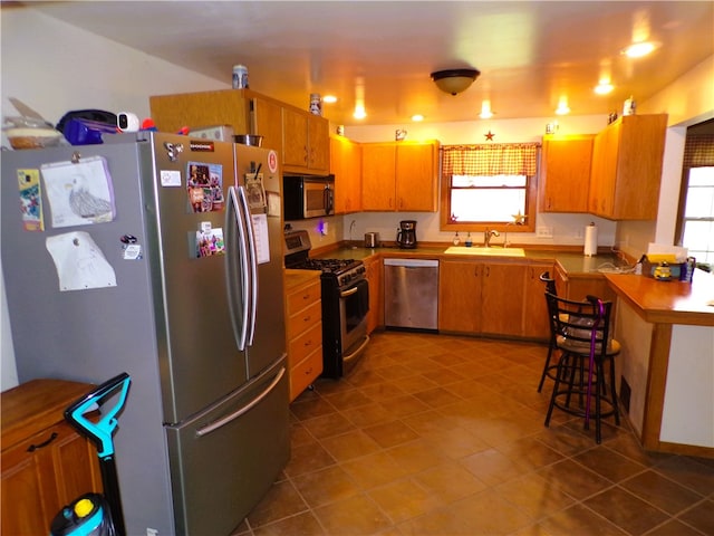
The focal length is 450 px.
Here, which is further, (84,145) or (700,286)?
(700,286)

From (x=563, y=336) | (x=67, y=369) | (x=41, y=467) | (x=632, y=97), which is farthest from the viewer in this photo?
(x=632, y=97)

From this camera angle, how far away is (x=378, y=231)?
5.75m

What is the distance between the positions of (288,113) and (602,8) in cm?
186

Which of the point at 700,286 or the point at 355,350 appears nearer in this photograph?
the point at 700,286

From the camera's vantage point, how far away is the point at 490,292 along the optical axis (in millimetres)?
4781

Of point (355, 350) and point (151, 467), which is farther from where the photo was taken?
point (355, 350)

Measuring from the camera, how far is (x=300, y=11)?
207 cm

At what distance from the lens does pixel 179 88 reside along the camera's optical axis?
2.95m

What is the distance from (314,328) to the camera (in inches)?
138

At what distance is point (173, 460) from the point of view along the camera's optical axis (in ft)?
5.90

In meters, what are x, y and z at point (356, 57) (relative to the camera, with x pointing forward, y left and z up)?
(2.75, 0.00, 1.27)

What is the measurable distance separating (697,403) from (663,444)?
1.04ft

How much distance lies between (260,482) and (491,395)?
1.97 meters

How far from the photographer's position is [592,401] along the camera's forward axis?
11.1ft

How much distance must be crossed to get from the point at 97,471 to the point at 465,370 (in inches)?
118

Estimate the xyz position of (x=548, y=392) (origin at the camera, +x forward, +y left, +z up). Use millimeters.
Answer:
(3590, -1511, -982)

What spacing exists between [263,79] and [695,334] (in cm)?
318

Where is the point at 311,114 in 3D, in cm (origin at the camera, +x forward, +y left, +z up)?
(338, 34, 114)

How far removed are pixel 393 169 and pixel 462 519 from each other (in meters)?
3.84

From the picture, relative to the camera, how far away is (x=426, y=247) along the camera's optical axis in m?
5.53

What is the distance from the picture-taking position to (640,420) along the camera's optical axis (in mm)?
2807

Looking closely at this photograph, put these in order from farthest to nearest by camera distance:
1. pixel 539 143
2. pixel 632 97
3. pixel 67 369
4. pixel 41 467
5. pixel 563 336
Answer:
pixel 539 143
pixel 632 97
pixel 563 336
pixel 67 369
pixel 41 467
